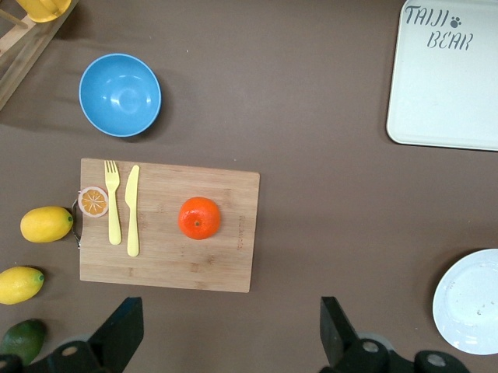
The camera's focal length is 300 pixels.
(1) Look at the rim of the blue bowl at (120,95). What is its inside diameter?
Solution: Around 11.8 cm.
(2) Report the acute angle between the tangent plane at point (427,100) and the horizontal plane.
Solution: Around 1°.
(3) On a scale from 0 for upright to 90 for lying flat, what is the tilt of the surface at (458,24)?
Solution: Around 90°.
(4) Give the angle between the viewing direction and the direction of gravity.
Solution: Around 7°.
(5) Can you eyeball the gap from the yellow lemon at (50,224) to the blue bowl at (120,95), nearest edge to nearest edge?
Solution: Around 15.8 cm.
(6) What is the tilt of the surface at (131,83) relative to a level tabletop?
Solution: Around 19°.
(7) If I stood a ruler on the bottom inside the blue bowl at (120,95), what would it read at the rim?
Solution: Around 4.2 cm.
